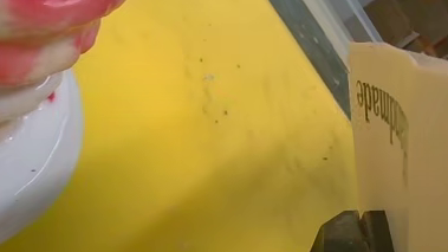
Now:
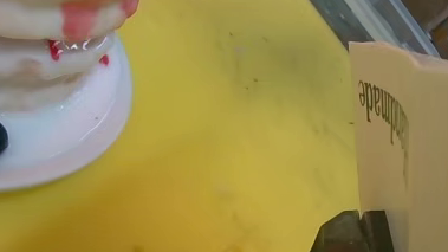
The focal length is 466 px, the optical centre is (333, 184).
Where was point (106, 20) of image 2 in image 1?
[52, 60]
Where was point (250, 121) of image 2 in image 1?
[217, 160]
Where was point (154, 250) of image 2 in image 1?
out of view
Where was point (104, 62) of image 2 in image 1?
[50, 99]
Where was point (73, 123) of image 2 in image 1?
[2, 178]
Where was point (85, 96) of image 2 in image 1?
[21, 142]
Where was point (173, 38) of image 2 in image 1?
[134, 63]
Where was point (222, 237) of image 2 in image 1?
out of view
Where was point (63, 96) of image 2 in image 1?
out of view
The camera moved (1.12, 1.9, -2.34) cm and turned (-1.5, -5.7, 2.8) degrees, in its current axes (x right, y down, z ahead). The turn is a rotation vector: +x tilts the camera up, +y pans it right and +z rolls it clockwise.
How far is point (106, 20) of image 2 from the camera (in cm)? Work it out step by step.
In image 1: (52, 60)
Lens distortion: small
Corrected for the turn = (52, 60) rotated by (1.5, 5.7, -2.8) degrees = (105, 66)
Parallax in y = 66 - 20 = 46 px
Pixels from centre = 66 - 184 = -118 px
Depth = (focal length * move down - pixels from centre * move ahead) / parallax = (466 * 1.9 - (-118) * (-2.34)) / 46 = (885.4 - 276.12) / 46 = 609.28 / 46 = 13.2 cm
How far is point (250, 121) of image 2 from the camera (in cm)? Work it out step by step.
In image 1: (217, 160)
Lens distortion: small
Corrected for the turn = (217, 160) rotated by (1.5, 5.7, -2.8) degrees = (264, 153)
Parallax in y = 153 - 121 = 32 px
Pixels from centre = 153 - 184 = -31 px
Depth = (focal length * move down - pixels from centre * move ahead) / parallax = (466 * 1.9 - (-31) * (-2.34)) / 32 = (885.4 - 72.54) / 32 = 812.86 / 32 = 25.4 cm
